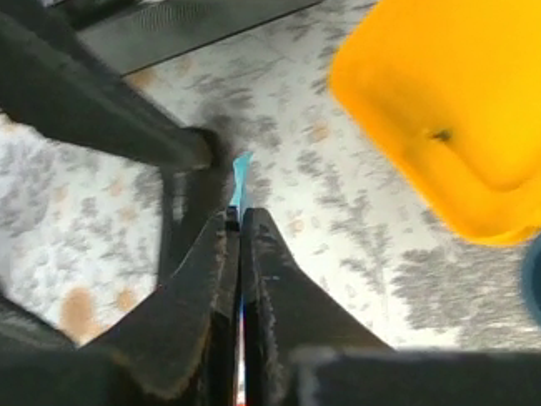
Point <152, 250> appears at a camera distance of 56.1 cm.
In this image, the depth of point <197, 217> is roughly 50.7 cm.
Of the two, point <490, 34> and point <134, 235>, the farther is point <134, 235>.
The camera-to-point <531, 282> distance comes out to 27.7 cm.
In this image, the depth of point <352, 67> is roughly 40.0 cm.
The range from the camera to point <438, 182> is 33.7 cm.
